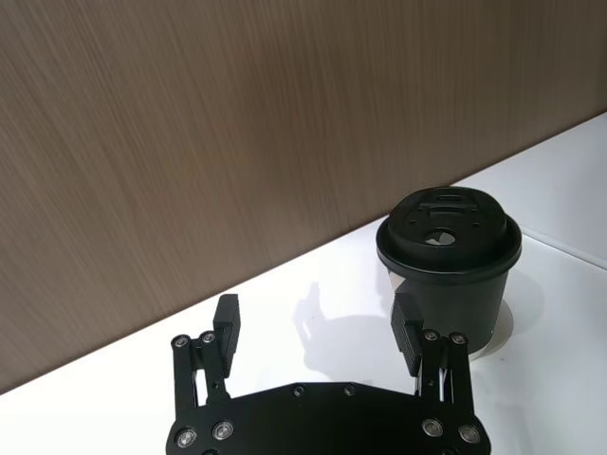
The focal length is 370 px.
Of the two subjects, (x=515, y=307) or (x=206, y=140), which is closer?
(x=515, y=307)

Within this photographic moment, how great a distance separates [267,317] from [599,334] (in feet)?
0.84

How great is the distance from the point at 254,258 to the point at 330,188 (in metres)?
0.11

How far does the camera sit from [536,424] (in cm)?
21.3

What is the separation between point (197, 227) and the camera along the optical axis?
0.36 metres

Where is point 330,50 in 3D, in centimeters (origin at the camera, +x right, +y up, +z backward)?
(2.7, 17.2, -35.6)

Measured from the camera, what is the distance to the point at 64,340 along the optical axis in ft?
1.15

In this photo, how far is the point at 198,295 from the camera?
15.39 inches

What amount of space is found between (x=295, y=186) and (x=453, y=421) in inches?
12.07

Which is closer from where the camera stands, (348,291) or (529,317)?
(529,317)

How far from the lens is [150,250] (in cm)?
35.2

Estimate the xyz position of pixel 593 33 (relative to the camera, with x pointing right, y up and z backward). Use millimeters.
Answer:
(405, 274, -517)

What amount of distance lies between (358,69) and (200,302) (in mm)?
291

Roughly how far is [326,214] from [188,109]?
186 millimetres

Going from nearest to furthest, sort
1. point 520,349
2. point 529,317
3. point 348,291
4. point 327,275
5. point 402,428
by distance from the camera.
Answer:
1. point 402,428
2. point 520,349
3. point 529,317
4. point 348,291
5. point 327,275

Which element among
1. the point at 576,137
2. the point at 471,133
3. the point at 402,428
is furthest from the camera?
the point at 576,137

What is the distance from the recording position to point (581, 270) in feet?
1.02

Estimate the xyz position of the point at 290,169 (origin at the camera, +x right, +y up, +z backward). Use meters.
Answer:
(-0.012, 0.062, -0.385)

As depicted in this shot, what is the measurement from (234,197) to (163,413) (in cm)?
19.6

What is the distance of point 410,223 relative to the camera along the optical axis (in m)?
0.22

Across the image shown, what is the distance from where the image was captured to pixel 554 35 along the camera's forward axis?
19.10 inches

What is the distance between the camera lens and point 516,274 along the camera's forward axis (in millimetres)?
316

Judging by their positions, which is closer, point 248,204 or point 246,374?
point 246,374
